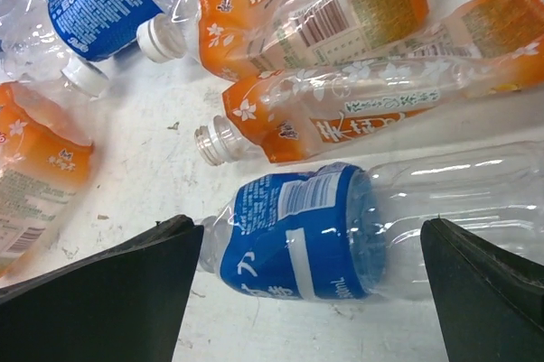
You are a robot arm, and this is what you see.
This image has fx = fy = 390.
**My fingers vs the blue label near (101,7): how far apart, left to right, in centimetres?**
For the blue label near (101,7): 15.9 cm to the left.

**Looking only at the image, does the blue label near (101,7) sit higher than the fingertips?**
Yes.

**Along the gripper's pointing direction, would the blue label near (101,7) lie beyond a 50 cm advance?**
No.

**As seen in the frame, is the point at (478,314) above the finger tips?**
No.

